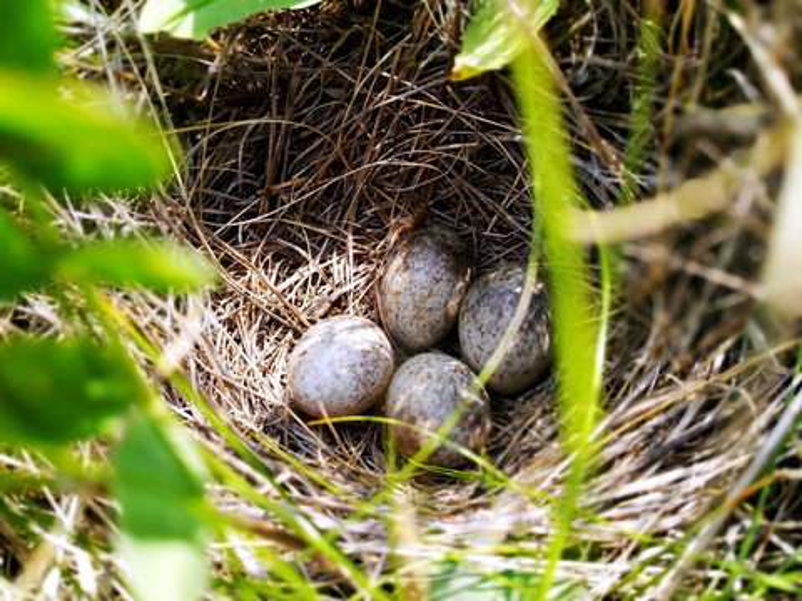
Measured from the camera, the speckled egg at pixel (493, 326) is 153 millimetres away.
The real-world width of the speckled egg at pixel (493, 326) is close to 14 millimetres.
